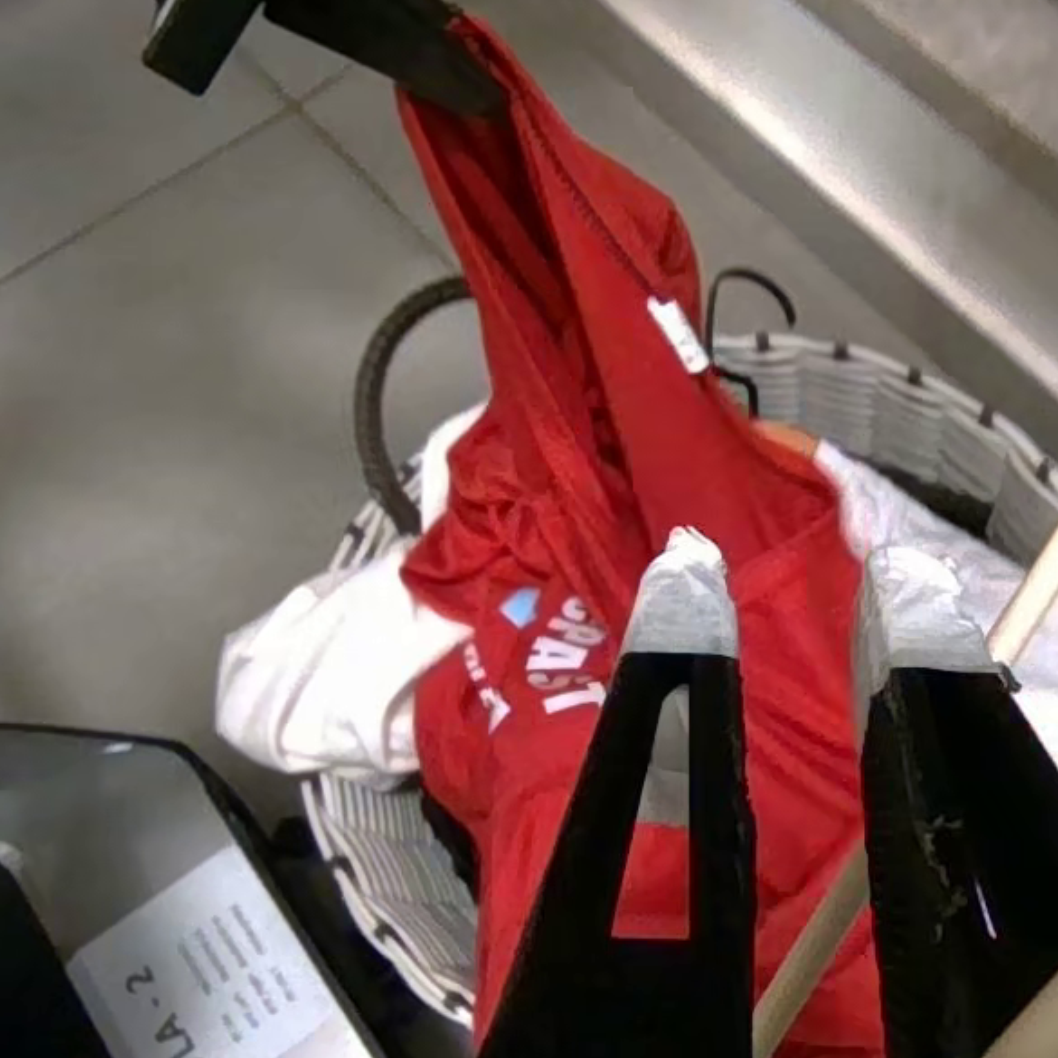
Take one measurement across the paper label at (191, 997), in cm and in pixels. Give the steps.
Actual size ≈ 9.7 cm
Endpoints: (112, 1052), (289, 930)
Size in the image = √((289 − 112)² + (1052 − 930)²) = 215 px
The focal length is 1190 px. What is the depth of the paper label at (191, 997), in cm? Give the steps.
Distance from the camera = focal length × actual size / size in the image = 1190 × 9.7 / 215 = 53.7 cm
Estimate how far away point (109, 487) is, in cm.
92.5
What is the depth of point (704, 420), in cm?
38.9
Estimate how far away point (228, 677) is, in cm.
52.4
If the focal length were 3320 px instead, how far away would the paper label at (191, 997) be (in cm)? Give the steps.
Distance from the camera = focal length × actual size / size in the image = 3320 × 9.7 / 215 = 149.8 cm
